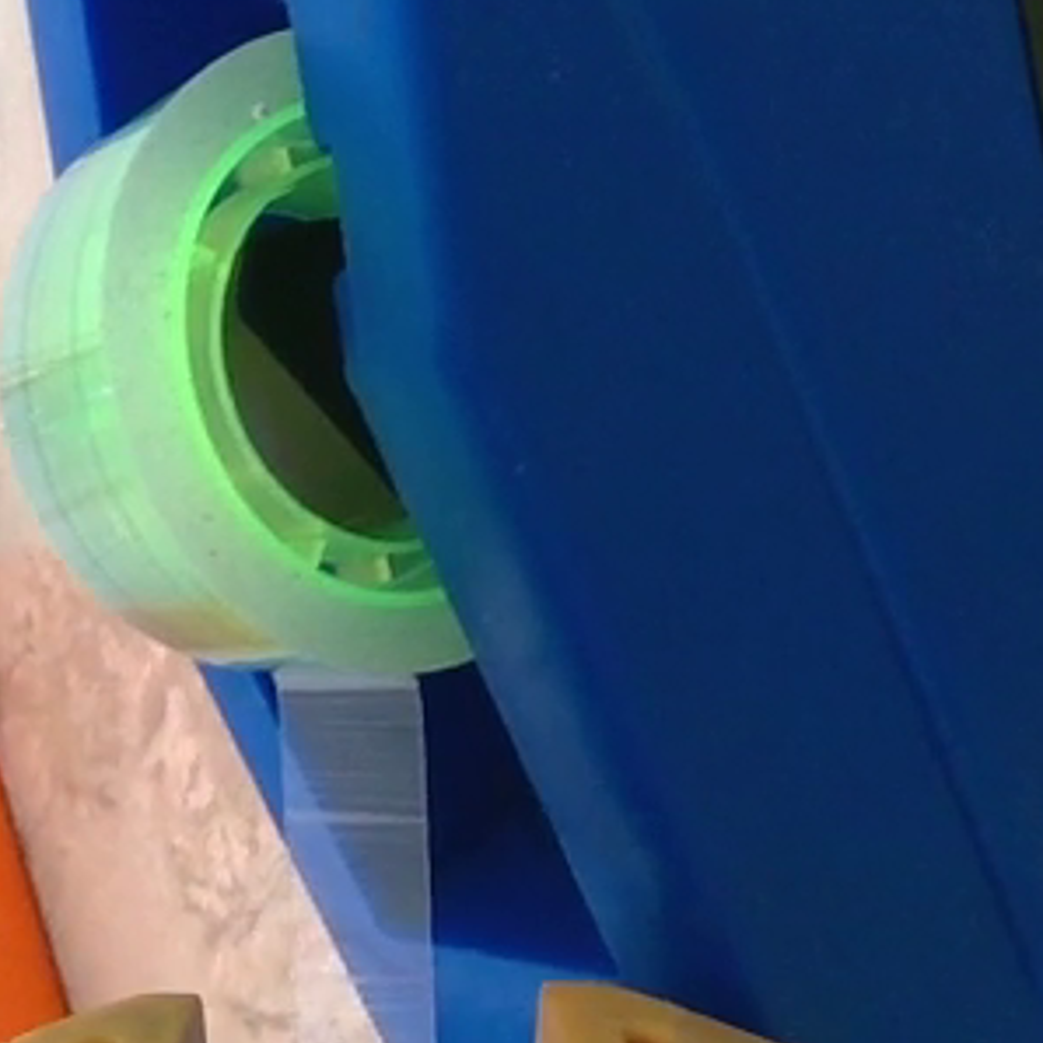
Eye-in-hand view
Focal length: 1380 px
Operator: The arm must reach the blue tape dispenser, starting from the green-cored tape roll; which direction across the image is that, right or left?
Robot: Right
Operator: Between the green-cored tape roll and the image centre, which has the larger pixel x-coordinate, the object or the centre?
Robot: The centre
Operator: Is a small leftward camera yaw a good way to centre the blue tape dispenser?
Robot: No
